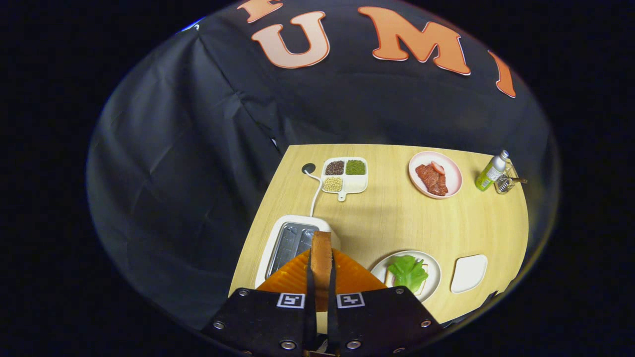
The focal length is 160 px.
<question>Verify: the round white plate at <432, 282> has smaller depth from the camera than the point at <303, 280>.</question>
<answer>no</answer>
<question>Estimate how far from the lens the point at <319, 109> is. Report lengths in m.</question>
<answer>0.701m</answer>
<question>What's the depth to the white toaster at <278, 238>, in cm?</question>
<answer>30.1cm</answer>
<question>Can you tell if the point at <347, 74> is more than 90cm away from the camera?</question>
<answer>no</answer>
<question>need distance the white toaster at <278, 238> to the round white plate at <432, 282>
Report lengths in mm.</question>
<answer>412mm</answer>
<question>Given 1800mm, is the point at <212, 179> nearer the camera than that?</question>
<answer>yes</answer>
